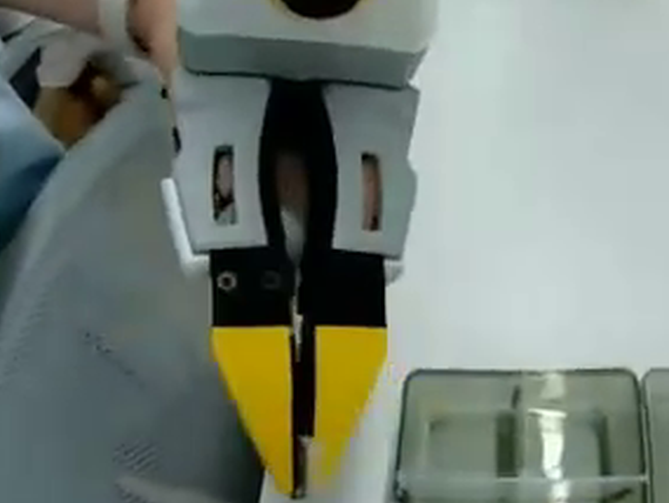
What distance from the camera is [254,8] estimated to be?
0.120 m

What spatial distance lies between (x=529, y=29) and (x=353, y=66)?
42.7 centimetres

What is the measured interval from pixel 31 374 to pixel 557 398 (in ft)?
0.875

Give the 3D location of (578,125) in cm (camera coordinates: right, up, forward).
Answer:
(20.1, 10.7, 36.6)

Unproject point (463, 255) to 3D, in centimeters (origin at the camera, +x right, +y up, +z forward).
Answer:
(8.4, -0.1, 31.6)

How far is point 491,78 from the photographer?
427 millimetres

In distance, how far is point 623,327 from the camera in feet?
0.844

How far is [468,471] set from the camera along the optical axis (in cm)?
23.2

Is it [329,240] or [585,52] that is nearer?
[329,240]

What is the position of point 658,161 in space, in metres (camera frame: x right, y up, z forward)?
(0.253, 0.076, 0.326)

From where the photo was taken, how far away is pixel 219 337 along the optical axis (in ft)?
0.408

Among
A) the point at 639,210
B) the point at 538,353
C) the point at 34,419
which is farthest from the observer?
the point at 639,210

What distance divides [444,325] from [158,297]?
6.71 inches

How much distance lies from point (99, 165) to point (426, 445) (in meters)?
0.233

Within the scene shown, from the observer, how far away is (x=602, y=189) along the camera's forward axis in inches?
12.70

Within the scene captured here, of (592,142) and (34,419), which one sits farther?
(592,142)

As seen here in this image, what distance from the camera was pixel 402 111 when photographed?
0.517 ft

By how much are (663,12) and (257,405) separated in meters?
0.639

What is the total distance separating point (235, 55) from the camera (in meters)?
0.138

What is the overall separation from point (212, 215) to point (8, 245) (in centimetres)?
15.0

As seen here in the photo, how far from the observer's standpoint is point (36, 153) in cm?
22.7

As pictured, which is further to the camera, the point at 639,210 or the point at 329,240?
the point at 639,210

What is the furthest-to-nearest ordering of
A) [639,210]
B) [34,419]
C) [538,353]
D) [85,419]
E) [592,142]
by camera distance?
[592,142] → [639,210] → [538,353] → [85,419] → [34,419]
